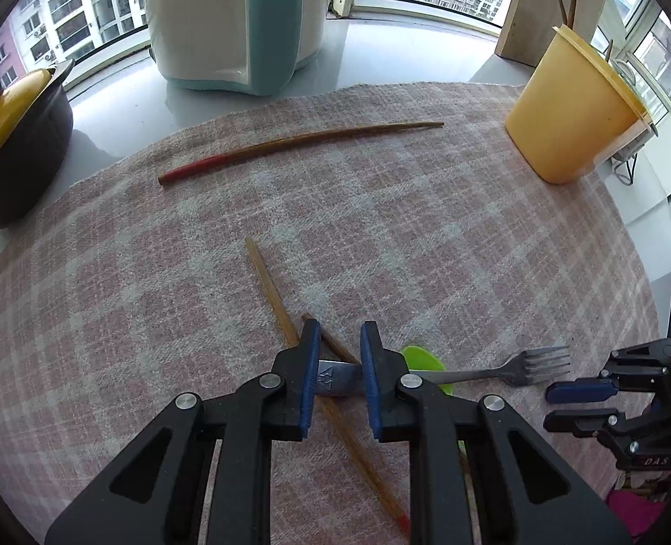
Of point <382, 46> and point <360, 319>, the one sitting further away is point <382, 46>.
The direct distance between point <411, 274> and point <383, 425> works out to 9.7 centimetres.
Point <371, 276> sits 14.6 centimetres from the camera.
Of point <180, 249> and point <383, 425>, the more distant from the viewpoint is point <180, 249>.
From the lens, point <209, 99> is about 17.6 centimetres away.
